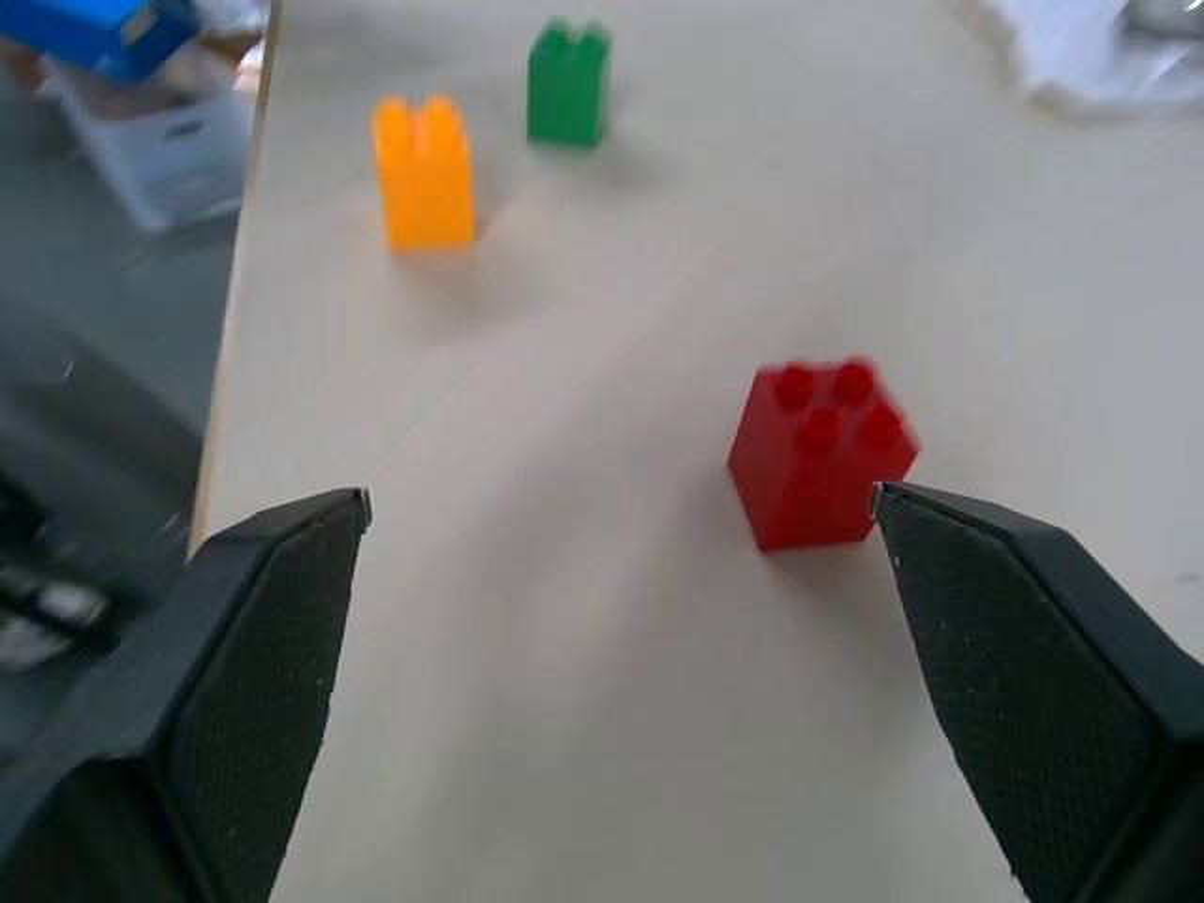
How far should the jaws open to grab the red cube? Roughly is fine. -> 49 mm.
Report the depth value at the red cube. Roughly is fine. -> 168 mm.
